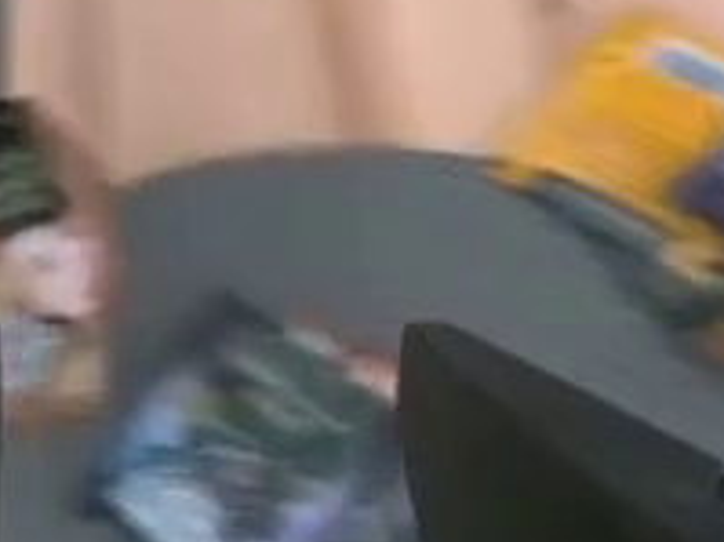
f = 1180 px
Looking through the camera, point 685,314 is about 332 millimetres away.
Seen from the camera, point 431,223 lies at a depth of 349 millimetres.
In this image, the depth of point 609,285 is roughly 341 millimetres.
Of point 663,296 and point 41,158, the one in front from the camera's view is point 41,158.
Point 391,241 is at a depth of 346 millimetres.
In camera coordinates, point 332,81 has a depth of 374 millimetres.
